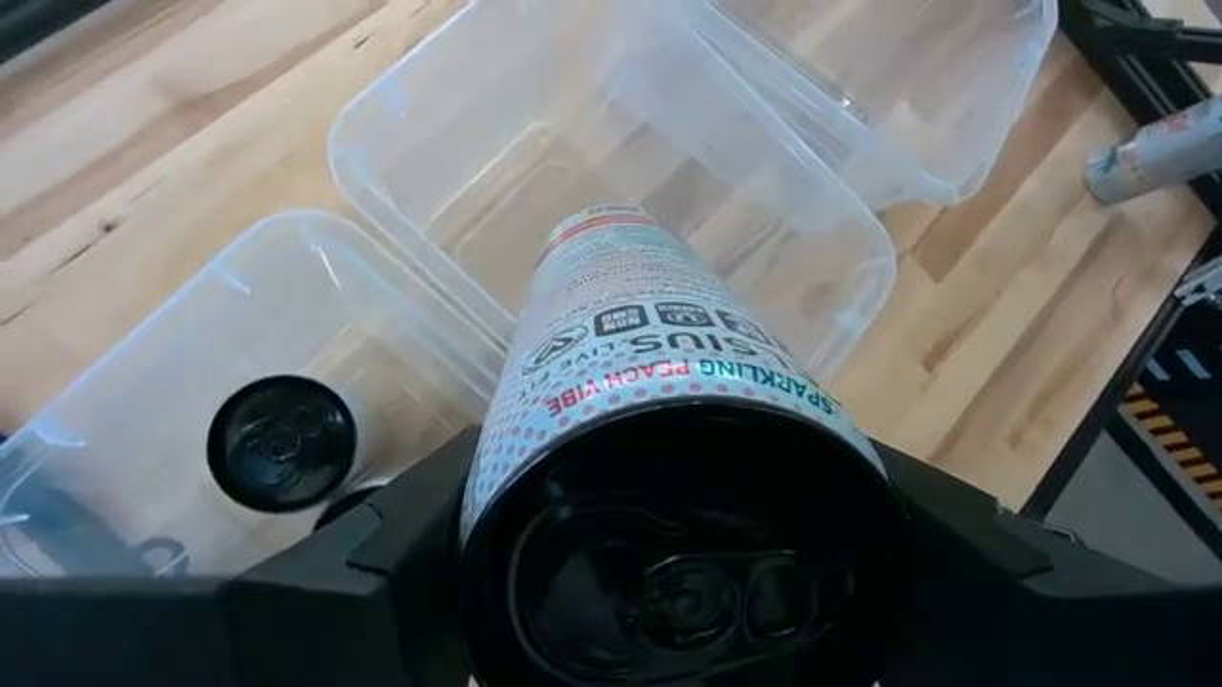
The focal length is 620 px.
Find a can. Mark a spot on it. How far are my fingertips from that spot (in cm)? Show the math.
Where the fingertips would meet: at (672, 457), depth ≈ 11.0 cm
Can: at (680, 523), depth ≈ 7.7 cm
Forward = object depth − fingertip depth = 7.7 − 11.0 = -3.3 cm
Right of the fingertips ≈ -0.2 cm
Down from the fingertips ≈ 0.3 cm
Straight-line distance = √(forward² + right² + down²) = √((-3.3)² + (-0.2)² + 0.3²) = 3.3 cm
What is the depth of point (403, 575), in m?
0.063
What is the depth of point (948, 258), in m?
0.530
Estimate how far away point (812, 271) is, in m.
0.493
